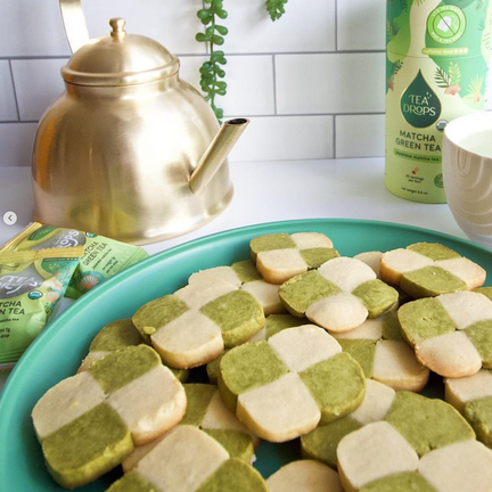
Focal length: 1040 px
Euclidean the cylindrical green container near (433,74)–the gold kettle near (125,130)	20.2 cm.
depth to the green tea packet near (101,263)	63.3 cm.
